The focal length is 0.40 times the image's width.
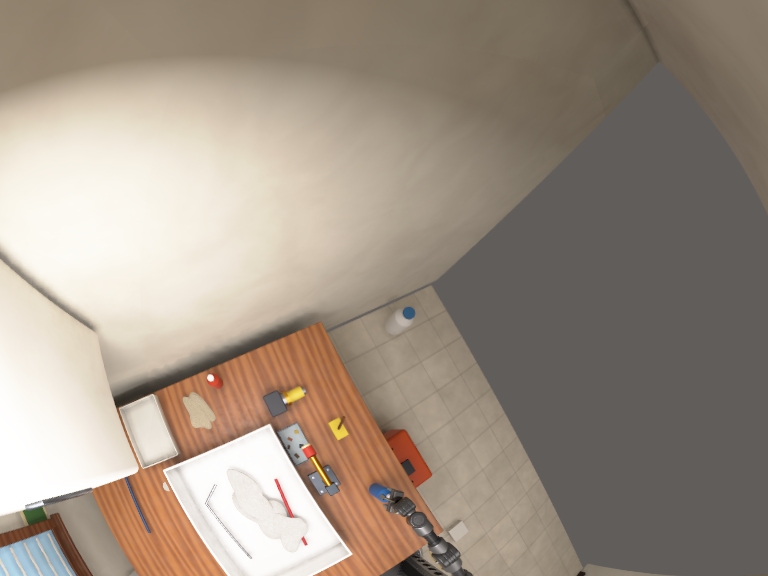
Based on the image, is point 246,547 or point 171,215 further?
point 246,547

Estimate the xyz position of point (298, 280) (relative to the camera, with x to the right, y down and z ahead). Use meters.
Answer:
(-0.386, -0.034, 1.363)

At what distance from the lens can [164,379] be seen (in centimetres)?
153.1

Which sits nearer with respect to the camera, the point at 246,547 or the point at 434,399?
the point at 246,547

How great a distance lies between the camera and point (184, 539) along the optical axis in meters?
0.989

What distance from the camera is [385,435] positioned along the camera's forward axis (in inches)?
91.82

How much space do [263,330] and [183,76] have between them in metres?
1.575

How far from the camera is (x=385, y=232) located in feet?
4.560

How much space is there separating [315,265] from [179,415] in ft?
3.565

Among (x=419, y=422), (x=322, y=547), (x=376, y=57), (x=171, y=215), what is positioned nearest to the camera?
(x=376, y=57)

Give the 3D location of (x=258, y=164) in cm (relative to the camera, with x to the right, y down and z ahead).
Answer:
(-28.4, -28.0, 62.5)

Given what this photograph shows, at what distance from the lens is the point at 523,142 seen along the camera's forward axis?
3.928 ft

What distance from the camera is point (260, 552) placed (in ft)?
3.599

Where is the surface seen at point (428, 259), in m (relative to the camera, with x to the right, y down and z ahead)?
(0.329, -0.211, 2.273)

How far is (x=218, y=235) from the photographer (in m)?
0.765

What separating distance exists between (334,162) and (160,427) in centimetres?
154.4

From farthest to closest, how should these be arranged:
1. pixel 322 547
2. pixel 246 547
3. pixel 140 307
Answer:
pixel 322 547
pixel 246 547
pixel 140 307

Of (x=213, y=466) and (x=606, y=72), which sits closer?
(x=606, y=72)

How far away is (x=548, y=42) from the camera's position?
0.617m

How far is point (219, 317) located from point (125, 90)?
3.600 ft

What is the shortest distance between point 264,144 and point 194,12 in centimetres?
34.0

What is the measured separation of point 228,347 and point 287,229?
3.608 ft

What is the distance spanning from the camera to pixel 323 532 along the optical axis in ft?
4.124
